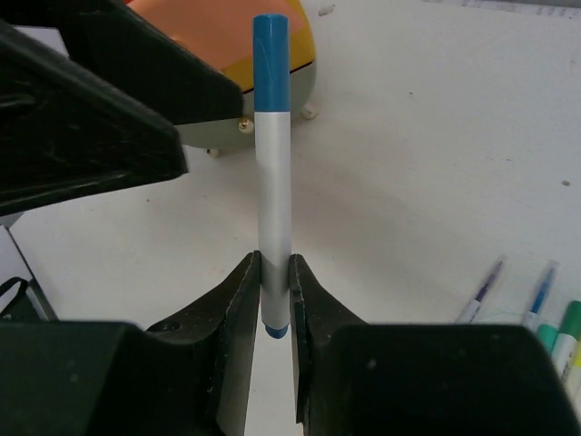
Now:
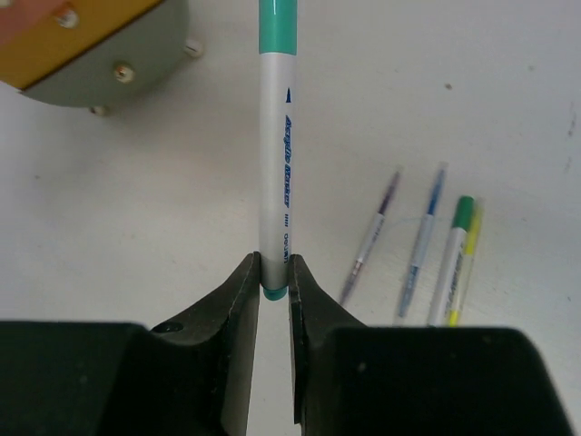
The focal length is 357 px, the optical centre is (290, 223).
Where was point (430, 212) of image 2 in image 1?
[534, 310]
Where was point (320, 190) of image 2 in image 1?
[415, 264]
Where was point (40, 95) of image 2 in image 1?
hidden
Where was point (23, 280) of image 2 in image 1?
[117, 290]
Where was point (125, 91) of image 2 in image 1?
[242, 140]
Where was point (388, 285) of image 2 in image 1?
hidden
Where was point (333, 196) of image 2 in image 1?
[427, 273]
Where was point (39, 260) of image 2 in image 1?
[135, 275]
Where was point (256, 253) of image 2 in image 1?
on the gripper
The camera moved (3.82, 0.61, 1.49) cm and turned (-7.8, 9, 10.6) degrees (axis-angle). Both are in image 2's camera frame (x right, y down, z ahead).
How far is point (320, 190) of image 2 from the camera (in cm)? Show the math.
Match in image 1: (415, 264)
Lens distortion: small
Without the rotation = (415, 264) rotated by (7.8, -9, -10.6) degrees = (356, 197)
Parallax in x = 356 - 320 = 36 px
Pixels from centre = 356 - 290 = 66 px
Depth = (focal length · move right - pixels from centre · move ahead) / parallax = (357 · 3.82 - 66 · 1.49) / 36 = (1363.74 - 98.34) / 36 = 1265.4 / 36 = 35.2 cm
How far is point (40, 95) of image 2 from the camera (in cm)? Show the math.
Match in image 1: hidden, so can't triangulate
Depth ≈ 40.1 cm
